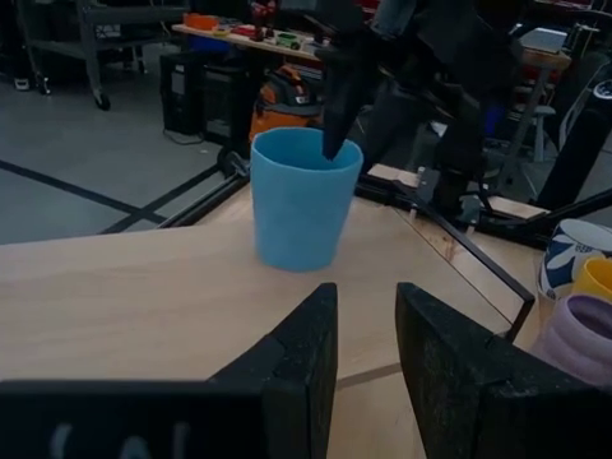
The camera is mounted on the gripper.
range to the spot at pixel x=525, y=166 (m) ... 2.93
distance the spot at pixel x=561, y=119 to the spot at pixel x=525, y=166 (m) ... 0.41
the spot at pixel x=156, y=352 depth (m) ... 0.26
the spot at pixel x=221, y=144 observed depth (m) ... 3.28
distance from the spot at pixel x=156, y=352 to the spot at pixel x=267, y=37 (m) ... 3.31
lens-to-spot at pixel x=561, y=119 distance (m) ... 2.64
